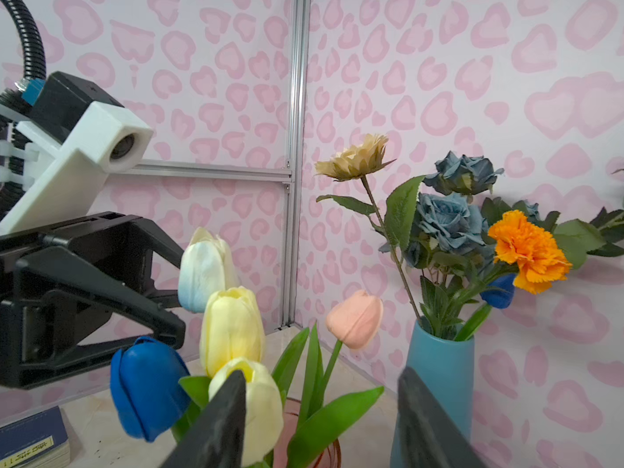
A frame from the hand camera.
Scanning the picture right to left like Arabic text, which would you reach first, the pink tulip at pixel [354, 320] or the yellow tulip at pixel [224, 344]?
the pink tulip
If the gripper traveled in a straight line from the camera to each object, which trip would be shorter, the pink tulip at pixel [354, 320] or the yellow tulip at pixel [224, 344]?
the yellow tulip
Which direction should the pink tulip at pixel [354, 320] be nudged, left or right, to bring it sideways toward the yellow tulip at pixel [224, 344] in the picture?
left
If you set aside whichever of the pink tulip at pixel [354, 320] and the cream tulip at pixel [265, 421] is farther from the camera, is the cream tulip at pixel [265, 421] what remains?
yes
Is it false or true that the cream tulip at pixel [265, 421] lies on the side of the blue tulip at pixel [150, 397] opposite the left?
true
